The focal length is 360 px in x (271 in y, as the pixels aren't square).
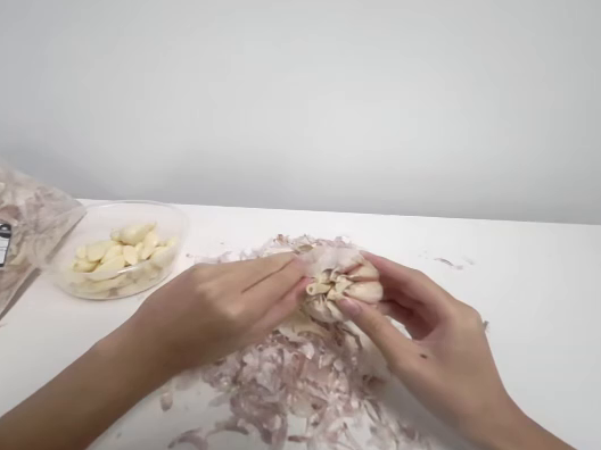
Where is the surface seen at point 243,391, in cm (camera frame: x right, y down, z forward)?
(-4.0, 14.4, 28.7)

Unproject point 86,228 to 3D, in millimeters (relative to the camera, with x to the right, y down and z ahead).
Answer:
(-256, 6, 431)

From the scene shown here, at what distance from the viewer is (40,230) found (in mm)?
337

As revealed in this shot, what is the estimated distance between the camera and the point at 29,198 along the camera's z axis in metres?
0.329

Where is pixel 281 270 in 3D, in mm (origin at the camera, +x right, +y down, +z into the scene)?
(-12, 37, 247)

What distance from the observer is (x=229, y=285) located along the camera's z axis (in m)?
0.211

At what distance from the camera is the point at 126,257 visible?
1.103 ft

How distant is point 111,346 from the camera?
0.222 metres

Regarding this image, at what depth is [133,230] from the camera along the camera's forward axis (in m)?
0.350

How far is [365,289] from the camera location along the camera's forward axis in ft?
0.862

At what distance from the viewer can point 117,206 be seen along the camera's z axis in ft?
1.577

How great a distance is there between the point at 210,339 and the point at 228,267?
4.7 cm

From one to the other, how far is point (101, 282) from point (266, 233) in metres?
0.195

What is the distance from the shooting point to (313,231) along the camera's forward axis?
0.478m
